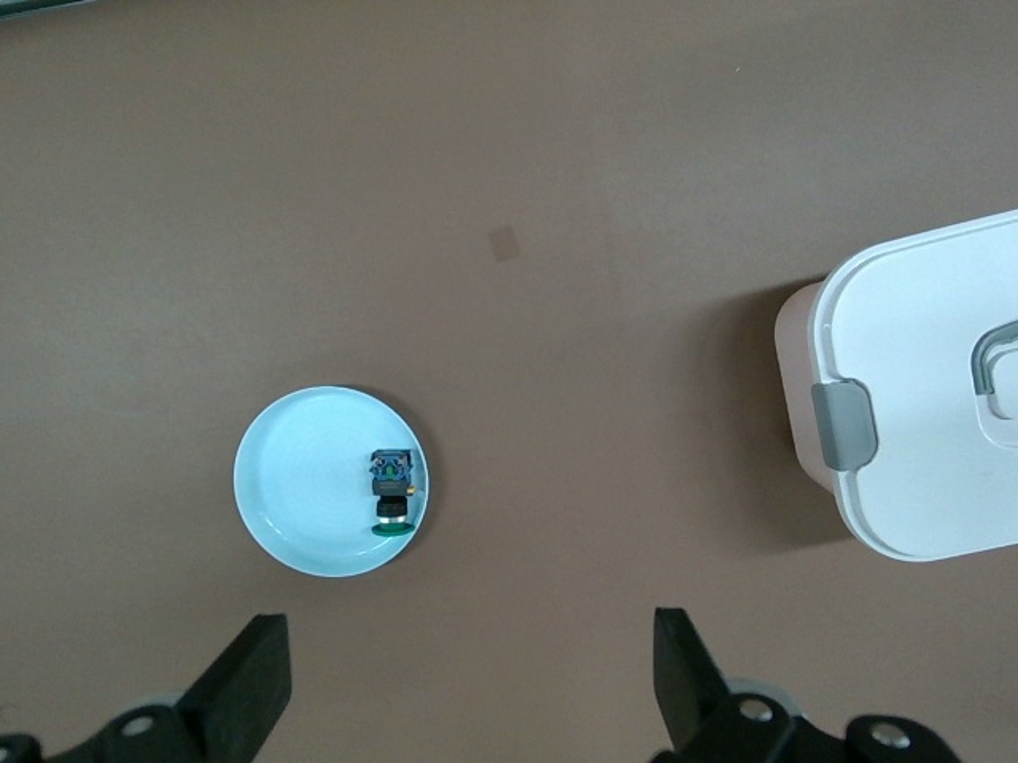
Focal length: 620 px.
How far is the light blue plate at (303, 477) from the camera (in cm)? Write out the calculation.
True span ~ 18.4 cm
Edges: (331, 387), (331, 576)
Apparent span = 576 - 387 = 189 px
Distance from the camera = focal length * true span / apparent span = 620 * 18.4 / 189 = 60.4 cm
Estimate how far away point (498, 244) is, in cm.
57.5
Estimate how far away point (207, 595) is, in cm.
61.4
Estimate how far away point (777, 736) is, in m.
0.10
